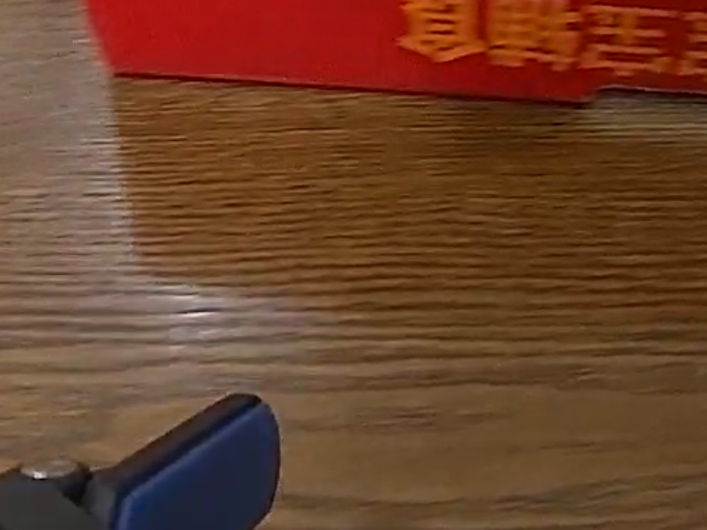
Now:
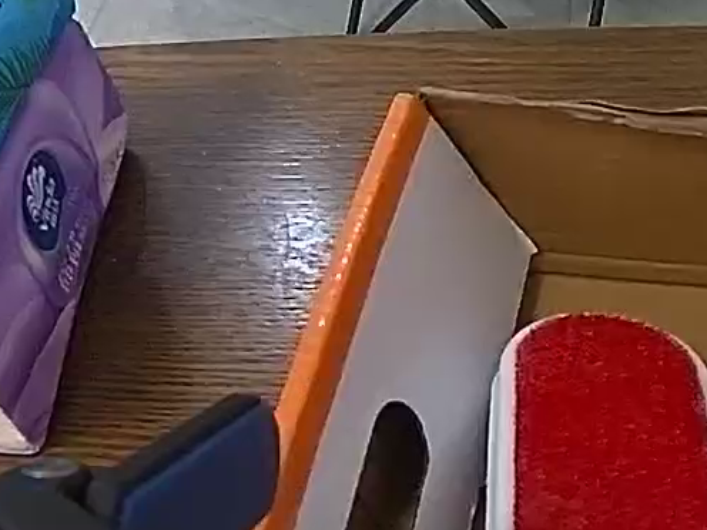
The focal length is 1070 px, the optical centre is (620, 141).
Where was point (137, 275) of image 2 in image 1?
out of view
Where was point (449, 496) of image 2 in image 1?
out of view
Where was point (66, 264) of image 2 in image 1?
out of view
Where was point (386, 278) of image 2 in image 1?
out of view
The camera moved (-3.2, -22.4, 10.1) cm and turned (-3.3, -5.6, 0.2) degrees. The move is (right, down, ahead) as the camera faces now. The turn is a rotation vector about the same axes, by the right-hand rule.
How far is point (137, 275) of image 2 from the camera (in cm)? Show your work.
Match in image 1: out of view, so can't triangulate
Estimated depth ≈ 32.4 cm
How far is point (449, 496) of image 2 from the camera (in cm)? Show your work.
Match in image 1: out of view, so can't triangulate
Estimated depth ≈ 25.1 cm
